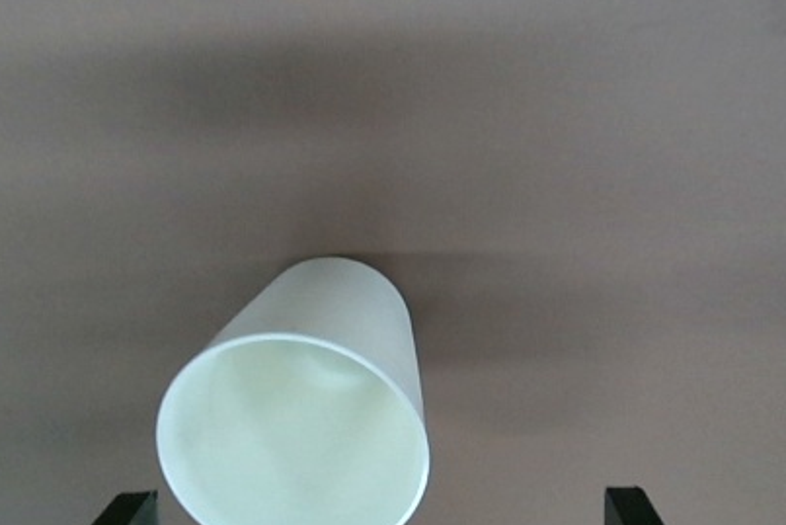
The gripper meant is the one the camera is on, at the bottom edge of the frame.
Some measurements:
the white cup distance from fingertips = 10.4 cm
